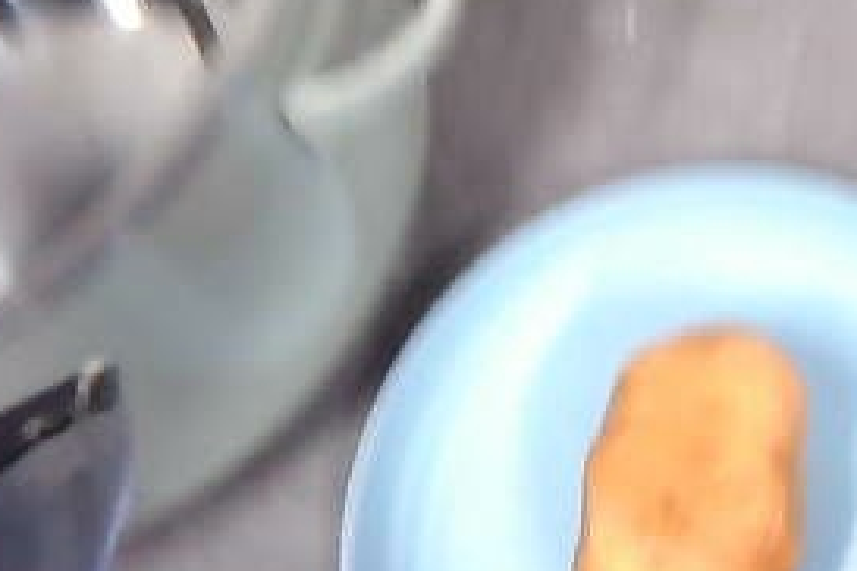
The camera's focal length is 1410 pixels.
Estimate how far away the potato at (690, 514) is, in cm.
33.8
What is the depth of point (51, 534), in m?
0.103
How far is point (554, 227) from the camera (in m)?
0.409
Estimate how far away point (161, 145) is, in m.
0.305
